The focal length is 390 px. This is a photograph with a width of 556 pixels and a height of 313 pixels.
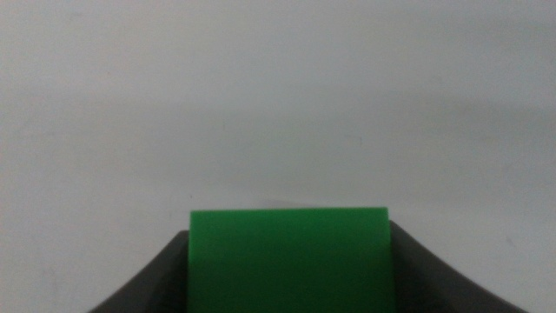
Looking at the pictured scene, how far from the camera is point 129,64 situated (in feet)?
1.111

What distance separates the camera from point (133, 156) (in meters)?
0.302

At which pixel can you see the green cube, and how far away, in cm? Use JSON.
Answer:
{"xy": [288, 259], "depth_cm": 10.2}

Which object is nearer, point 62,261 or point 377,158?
point 62,261

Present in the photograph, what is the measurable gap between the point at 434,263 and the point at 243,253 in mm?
46

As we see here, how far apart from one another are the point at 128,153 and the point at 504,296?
29.2 cm

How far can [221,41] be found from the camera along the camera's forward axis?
0.360 metres

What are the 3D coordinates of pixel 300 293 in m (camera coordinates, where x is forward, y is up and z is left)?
(0.099, -0.034, -0.005)

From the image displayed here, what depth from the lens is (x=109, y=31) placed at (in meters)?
0.353

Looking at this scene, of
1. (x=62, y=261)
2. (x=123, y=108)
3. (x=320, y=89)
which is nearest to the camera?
(x=62, y=261)

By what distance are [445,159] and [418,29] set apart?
0.142m

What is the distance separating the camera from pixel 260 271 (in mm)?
100

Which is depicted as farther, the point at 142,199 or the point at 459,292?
the point at 142,199

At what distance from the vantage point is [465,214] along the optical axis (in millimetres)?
301

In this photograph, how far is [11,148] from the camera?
11.63 inches

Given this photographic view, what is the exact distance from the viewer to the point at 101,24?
0.356 meters

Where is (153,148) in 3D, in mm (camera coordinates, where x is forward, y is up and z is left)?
(306, 8, 100)

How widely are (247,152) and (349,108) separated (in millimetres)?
98
